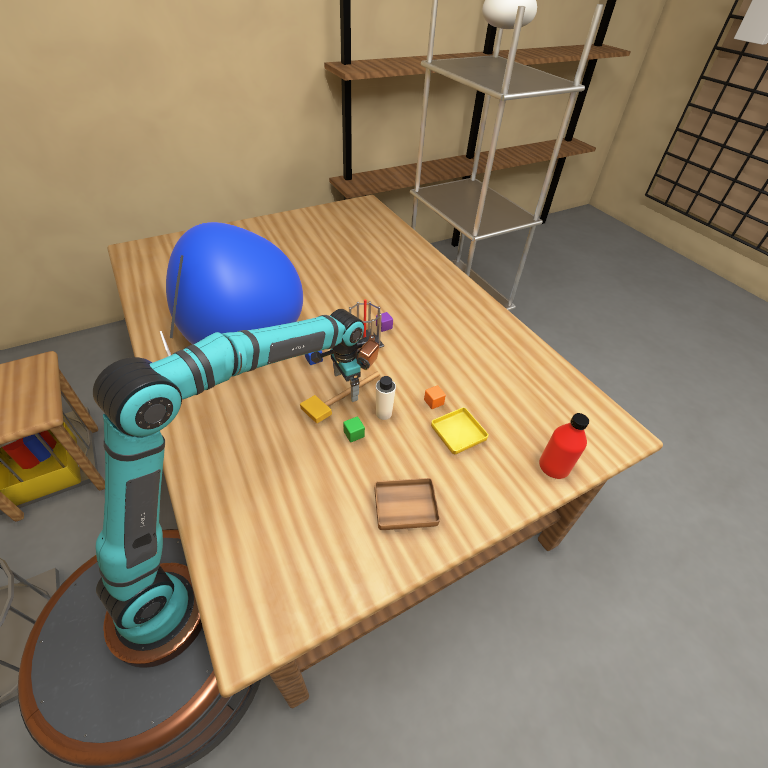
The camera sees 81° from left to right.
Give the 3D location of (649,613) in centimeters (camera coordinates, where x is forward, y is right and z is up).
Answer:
(175.2, 103.5, -89.5)

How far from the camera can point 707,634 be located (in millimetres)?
1709

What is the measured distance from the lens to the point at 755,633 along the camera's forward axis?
171.9 centimetres

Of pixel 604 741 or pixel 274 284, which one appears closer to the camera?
pixel 274 284

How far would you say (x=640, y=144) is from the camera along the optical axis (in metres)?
3.71

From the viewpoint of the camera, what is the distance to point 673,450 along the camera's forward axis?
2.31m

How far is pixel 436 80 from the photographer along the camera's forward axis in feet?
9.19

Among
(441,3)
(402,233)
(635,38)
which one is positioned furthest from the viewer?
(635,38)

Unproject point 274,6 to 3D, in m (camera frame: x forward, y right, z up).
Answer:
(2.173, -0.529, 1.825)

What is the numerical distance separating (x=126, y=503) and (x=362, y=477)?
0.58 meters

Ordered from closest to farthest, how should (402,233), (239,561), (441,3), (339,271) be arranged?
(239,561)
(339,271)
(402,233)
(441,3)

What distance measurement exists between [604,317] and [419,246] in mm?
1628

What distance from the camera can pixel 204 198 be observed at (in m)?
2.59

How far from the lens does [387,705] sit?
151.1 centimetres

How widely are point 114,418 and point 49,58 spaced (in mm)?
2083

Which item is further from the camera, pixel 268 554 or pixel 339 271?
pixel 339 271

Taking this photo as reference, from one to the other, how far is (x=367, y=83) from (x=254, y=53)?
66.5 cm

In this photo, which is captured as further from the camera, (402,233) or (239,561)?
(402,233)

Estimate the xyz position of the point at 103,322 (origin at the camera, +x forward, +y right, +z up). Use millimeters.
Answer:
(2778, -1734, 380)

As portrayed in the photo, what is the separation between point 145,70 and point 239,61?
445mm

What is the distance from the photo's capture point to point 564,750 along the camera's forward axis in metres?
1.45

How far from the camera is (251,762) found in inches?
54.94

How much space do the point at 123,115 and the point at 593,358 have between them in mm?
2854
